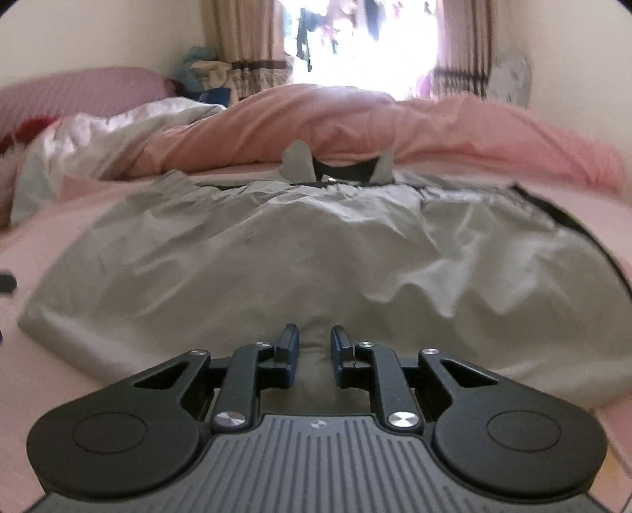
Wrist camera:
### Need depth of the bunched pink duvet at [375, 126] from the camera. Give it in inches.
23.5 in

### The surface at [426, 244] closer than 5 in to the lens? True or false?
false

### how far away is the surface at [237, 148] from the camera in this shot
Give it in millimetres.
577 mm

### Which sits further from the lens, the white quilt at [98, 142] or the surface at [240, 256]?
the white quilt at [98, 142]

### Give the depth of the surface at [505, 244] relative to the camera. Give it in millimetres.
209 mm

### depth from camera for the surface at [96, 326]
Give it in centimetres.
16.2 cm

